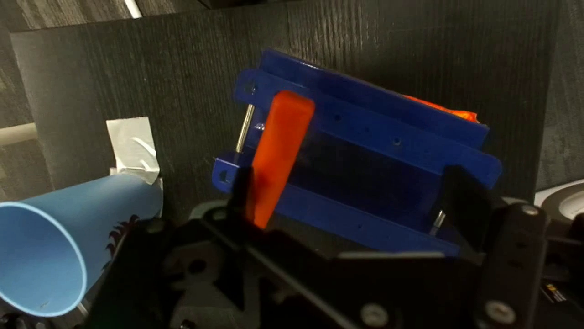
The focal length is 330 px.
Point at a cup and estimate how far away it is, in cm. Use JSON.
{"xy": [64, 226], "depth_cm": 22.7}
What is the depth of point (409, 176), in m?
0.311
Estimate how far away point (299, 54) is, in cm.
30.1
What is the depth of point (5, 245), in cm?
26.0
